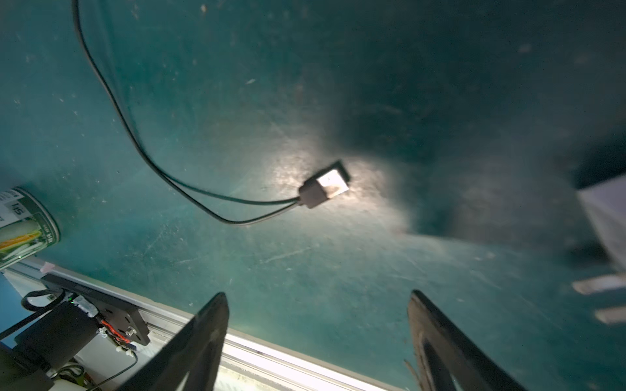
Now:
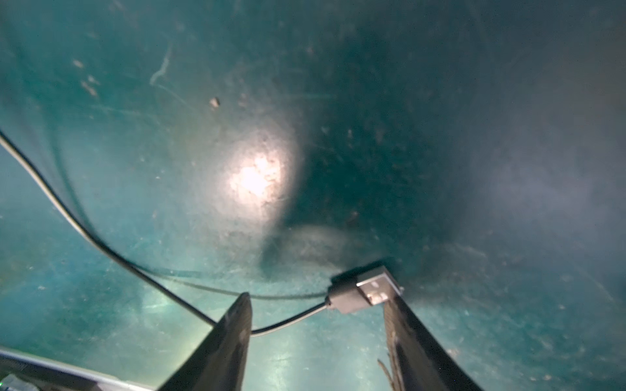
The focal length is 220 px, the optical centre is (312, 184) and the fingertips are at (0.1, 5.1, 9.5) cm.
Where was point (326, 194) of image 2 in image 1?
[278, 71]
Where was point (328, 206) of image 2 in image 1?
[281, 83]
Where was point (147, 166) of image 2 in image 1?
[167, 71]
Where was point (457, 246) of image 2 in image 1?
[377, 106]
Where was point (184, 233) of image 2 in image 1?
[192, 128]
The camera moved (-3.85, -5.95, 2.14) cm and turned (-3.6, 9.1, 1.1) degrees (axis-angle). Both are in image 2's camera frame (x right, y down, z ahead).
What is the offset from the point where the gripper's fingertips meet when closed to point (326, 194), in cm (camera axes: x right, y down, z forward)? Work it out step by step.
Same point in image 1: (278, 71)
Lens distortion: small, but non-square pixels can throw off triangulation
Estimated depth ≈ 7.7 cm
Right of the camera = (x − centre x) × depth / focal length = (326 − 312) × 7.7 / 220 = 0.5 cm
Down from the camera = (y − centre y) × depth / focal length = (194 − 184) × 7.7 / 220 = 0.3 cm
Offset = (right, down, depth) − fingertips = (0.5, 0.3, 7.7) − (0.1, 5.1, 9.5) = (0.4, -4.8, -1.8) cm
Between the fingers? no
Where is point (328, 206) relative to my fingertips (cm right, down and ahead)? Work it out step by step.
Same point in image 1: (281, 83)
Lens distortion: small
Without the rotation = (281, 83) rotated by (3.6, -9.1, -1.1) degrees = (240, 63)
Disparity in y = 63 − 206 = -143 px
Pixels from centre = 63 − 184 = -121 px
Depth = (focal length × move down − pixels from centre × move ahead) / disparity = (220 × (-5.95) − (-121) × 2.14) / (-143) = (-1309 − (-258.94)) / (-143) = -1050.06 / (-143) = 7.3 cm
Right of the camera = (x − centre x) × depth / focal length = (328 − 312) × 7.3 / 220 = 0.5 cm
Down from the camera = (y − centre y) × depth / focal length = (206 − 184) × 7.3 / 220 = 0.7 cm
Offset = (right, down, depth) − fingertips = (0.5, 0.7, 7.3) − (0.1, 5.1, 9.5) = (0.4, -4.4, -2.2) cm
Between the fingers? no
